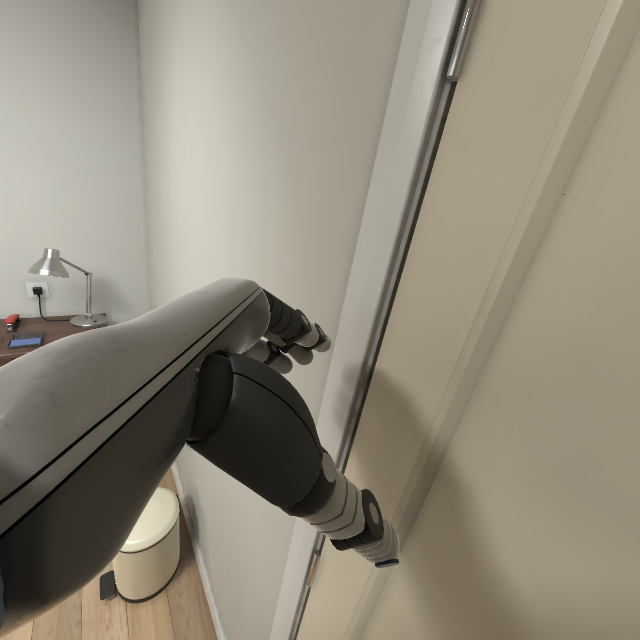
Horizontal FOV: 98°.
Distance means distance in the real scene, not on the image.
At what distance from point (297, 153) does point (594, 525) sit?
1.582ft

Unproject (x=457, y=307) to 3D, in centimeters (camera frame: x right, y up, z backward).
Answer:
(10.9, 1.0, -22.1)

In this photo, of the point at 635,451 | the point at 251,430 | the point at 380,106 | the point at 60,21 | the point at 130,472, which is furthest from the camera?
the point at 60,21

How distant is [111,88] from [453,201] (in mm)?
1936

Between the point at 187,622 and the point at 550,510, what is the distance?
1.624m

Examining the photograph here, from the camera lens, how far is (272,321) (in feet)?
0.622

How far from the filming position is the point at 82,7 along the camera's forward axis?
123.3 cm

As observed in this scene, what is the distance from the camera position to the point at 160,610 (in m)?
1.143

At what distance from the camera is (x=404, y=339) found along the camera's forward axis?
0.927ft

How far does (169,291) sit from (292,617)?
1.258 meters

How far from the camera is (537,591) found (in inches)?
6.30

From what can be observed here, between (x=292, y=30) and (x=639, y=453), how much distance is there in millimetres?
583

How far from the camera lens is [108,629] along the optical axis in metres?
1.071

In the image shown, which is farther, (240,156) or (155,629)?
(155,629)

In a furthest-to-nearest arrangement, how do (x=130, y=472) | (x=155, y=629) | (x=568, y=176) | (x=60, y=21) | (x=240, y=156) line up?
(x=60, y=21) → (x=155, y=629) → (x=240, y=156) → (x=568, y=176) → (x=130, y=472)

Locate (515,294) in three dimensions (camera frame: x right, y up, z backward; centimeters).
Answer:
(13.2, 1.7, -18.8)

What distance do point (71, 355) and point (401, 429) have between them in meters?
0.274

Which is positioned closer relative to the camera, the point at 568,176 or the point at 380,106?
the point at 568,176

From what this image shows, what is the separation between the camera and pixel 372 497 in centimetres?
15.9

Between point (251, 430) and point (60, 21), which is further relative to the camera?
point (60, 21)

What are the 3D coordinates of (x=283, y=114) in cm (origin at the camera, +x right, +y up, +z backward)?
(-5.8, 32.5, -43.9)

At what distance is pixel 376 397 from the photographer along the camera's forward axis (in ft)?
1.074

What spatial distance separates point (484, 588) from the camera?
0.191m
